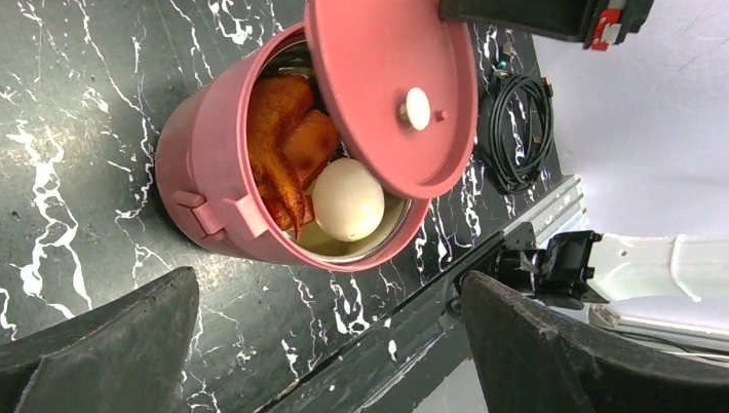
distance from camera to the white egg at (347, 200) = 0.286 m
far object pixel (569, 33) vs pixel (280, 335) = Pixel (280, 335)
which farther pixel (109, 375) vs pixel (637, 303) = Pixel (637, 303)
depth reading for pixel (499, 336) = 0.114 m
